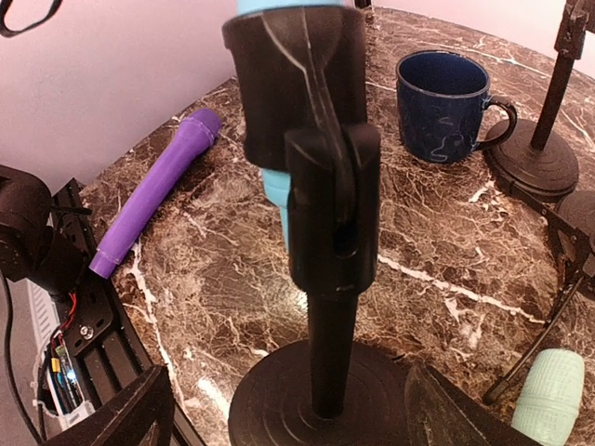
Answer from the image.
The dark blue mug doesn't move. Which direction in the frame, up or down, does the round-base stand near (x=546, y=172) have to travel to reach it?
A) up
B) down
Answer: A
If the dark blue mug stays put, does the gripper need to shift left to align with it?
A) Yes
B) No
Answer: B
Would a leftward move of the gripper carry it away from the round-base stand near (x=546, y=172)?
A) Yes
B) No
Answer: A
Does moving the gripper forward 400 millimeters result in the fingertips passing the round-base stand near (x=546, y=172)?
A) No
B) Yes
Answer: B
Moving the gripper 430 millimeters ahead, are its fingertips left short of the dark blue mug?
A) No
B) Yes
Answer: A
